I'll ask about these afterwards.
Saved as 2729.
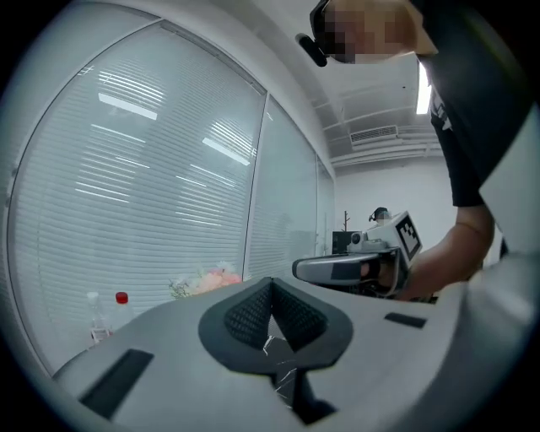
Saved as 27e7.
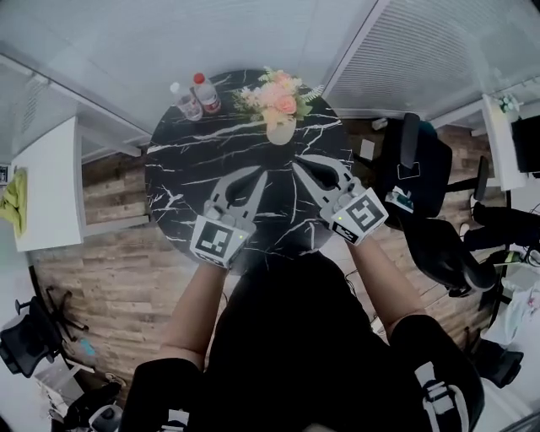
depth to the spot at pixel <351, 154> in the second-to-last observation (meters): 2.0
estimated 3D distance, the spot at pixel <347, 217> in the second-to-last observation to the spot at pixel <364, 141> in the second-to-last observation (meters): 1.4
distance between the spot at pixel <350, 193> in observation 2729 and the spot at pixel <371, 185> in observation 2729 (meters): 0.5
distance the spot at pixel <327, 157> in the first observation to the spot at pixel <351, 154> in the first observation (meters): 0.5
